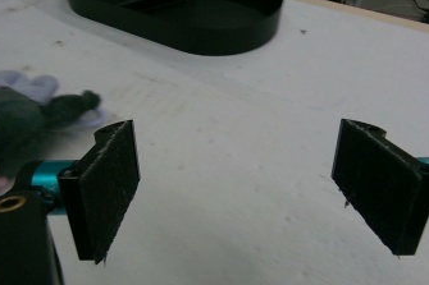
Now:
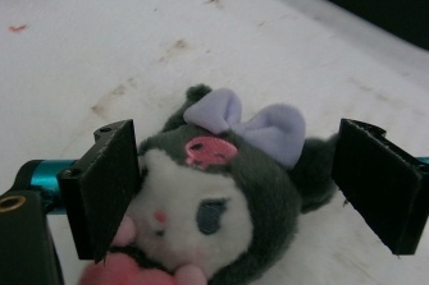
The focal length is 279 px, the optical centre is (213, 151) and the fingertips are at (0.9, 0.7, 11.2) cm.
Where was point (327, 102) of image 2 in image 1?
[115, 86]
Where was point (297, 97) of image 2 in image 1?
[96, 86]
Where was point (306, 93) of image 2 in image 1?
[104, 83]
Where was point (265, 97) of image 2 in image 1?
[75, 88]
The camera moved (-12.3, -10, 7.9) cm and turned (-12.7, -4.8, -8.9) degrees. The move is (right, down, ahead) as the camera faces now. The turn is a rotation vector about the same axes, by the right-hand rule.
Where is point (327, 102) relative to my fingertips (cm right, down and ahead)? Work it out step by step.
Match in image 1: (115, 86)
Lens distortion: small
Corrected for the turn = (115, 86) rotated by (12.7, 4.8, 8.9) degrees = (150, 5)
Disparity in x = 150 − 327 = -177 px
Pixels from centre = 150 − 213 = -63 px
Depth = (focal length × move right − pixels from centre × move ahead) ÷ disparity = (279 × (-12.3) − (-63) × 7.9) ÷ (-177) = (-3431.7 − (-497.7)) ÷ (-177) = -2934 ÷ (-177) = 16.6 cm
Right of the camera = (x − centre x) × depth ÷ focal length = (327 − 213) × 16.6 ÷ 279 = 6.8 cm
Down from the camera = (y − centre y) × depth ÷ focal length = (102 − 151) × 16.6 ÷ 279 = -2.9 cm
Offset = (right, down, depth) − fingertips = (6.8, -2.9, 16.6) − (0.9, 0.7, 11.2) = (5.9, -3.6, 5.4) cm
If I closed now, would that point be between the fingertips? no
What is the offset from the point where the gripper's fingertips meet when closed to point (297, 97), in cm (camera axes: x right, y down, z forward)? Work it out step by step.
Match in image 1: (96, 86)
Lens distortion: small
Corrected for the turn = (96, 86) rotated by (12.7, 4.8, 8.9) degrees = (131, 2)
Disparity in x = 131 − 297 = -166 px
Pixels from centre = 131 − 213 = -82 px
Depth = (focal length × move right − pixels from centre × move ahead) ÷ disparity = (279 × (-12.3) − (-82) × 7.9) ÷ (-166) = (-3431.7 − (-647.8)) ÷ (-166) = -2783.9 ÷ (-166) = 16.8 cm
Right of the camera = (x − centre x) × depth ÷ focal length = (297 − 213) × 16.8 ÷ 279 = 5.1 cm
Down from the camera = (y − centre y) × depth ÷ focal length = (97 − 151) × 16.8 ÷ 279 = -3.3 cm
Offset = (right, down, depth) − fingertips = (5.1, -3.3, 16.8) − (0.9, 0.7, 11.2) = (4.2, -4.0, 5.6) cm
If I closed now, would that point be between the fingertips? no
